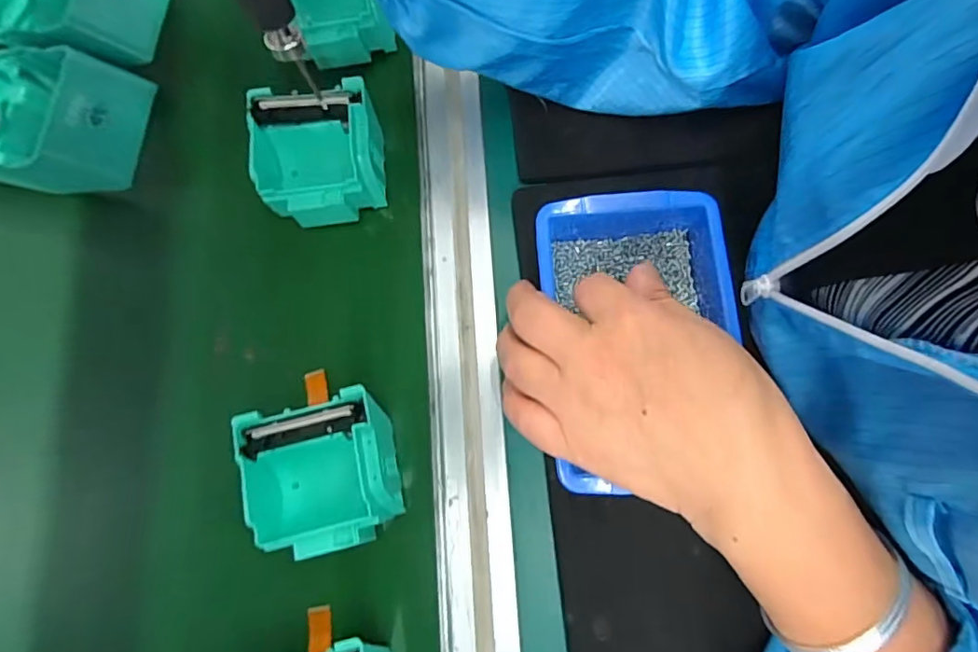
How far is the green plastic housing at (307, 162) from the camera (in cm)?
34.6
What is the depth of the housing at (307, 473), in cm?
30.1
